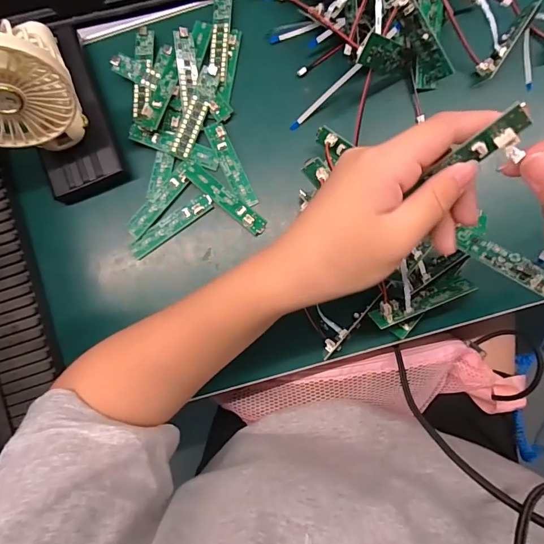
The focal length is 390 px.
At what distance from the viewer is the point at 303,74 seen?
0.354 m

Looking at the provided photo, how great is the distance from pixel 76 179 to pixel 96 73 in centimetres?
11.1

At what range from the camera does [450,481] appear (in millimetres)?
278

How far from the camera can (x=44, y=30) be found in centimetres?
33.3

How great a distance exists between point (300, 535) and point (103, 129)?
1.126 feet

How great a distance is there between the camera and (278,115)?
360 mm

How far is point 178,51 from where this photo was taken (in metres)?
0.346

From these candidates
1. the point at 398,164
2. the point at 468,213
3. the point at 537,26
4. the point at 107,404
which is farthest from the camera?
the point at 537,26

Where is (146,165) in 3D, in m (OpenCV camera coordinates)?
(-0.120, -0.102, 0.376)

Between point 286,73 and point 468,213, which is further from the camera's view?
point 286,73

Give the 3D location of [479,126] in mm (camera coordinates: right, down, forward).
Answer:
(95, -66, 180)

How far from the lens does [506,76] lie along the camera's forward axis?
0.335 meters

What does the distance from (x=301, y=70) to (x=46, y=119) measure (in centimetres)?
21.4

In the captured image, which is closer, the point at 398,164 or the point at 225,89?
the point at 398,164

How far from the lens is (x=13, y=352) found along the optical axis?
340mm

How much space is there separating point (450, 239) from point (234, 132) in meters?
0.222

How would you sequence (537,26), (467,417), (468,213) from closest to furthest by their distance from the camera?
1. (468,213)
2. (537,26)
3. (467,417)

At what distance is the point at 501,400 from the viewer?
398 mm

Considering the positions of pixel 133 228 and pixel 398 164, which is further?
pixel 133 228

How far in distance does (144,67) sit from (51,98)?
103mm

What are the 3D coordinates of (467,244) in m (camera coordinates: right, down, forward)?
(0.143, -0.020, 0.287)

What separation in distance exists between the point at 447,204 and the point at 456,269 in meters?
0.151

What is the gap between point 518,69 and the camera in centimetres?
33.0
